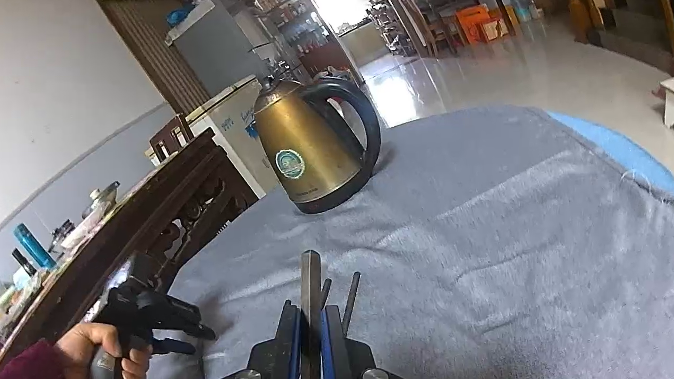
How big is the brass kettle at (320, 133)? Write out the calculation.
Real size ≈ 20.3 cm
Edges: (300, 83), (347, 198)
Size in the image = sqrt((347 - 300)^2 + (198 - 83)^2) = 124 px
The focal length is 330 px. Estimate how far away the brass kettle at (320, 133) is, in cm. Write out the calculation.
Distance from the camera = focal length * real size / size in the image = 330 * 20.3 / 124 = 54.0 cm
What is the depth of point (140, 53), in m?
2.208
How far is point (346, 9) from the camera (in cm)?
388.1
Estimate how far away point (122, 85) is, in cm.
196.4
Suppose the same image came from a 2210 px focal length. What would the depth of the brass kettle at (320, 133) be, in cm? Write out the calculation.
Distance from the camera = focal length * real size / size in the image = 2210 * 20.3 / 124 = 361.8 cm
